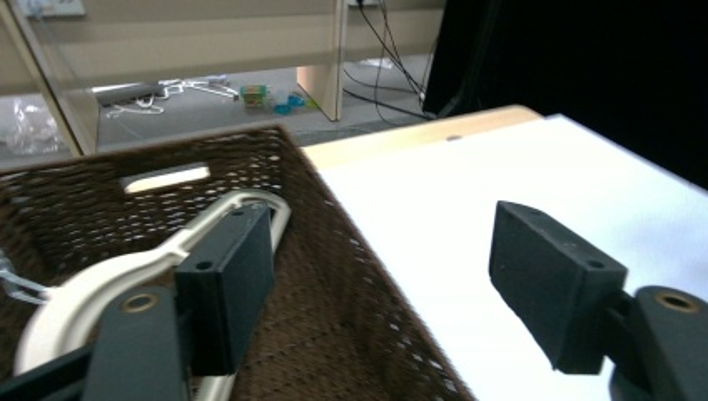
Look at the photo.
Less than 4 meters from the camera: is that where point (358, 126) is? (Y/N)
Y.

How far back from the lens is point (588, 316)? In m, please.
0.070

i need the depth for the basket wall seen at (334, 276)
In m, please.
0.339

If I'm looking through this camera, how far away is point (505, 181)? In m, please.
0.548

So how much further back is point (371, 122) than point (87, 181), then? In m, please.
1.633

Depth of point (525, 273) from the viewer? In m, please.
0.087

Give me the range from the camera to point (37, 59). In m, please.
1.271

